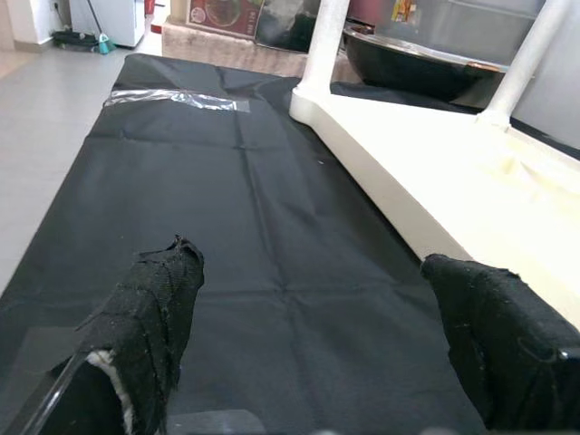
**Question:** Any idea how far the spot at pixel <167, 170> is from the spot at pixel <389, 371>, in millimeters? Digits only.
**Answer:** 241

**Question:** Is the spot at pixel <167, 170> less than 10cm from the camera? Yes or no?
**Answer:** no

